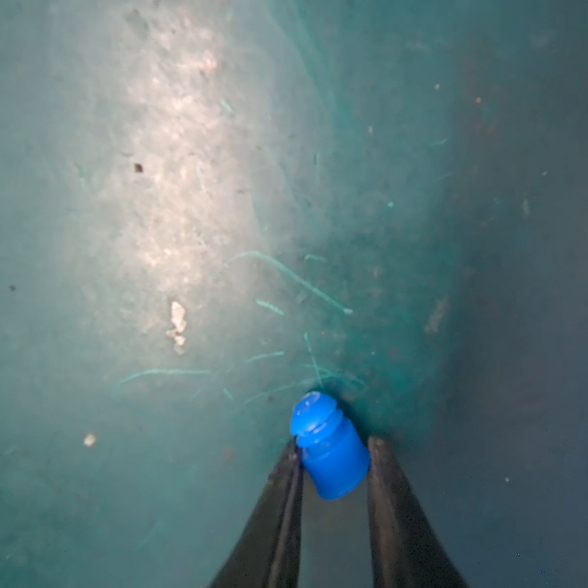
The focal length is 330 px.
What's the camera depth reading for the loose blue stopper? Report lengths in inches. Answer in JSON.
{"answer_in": 3.4}
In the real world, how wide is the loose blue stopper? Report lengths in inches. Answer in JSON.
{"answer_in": 0.6}
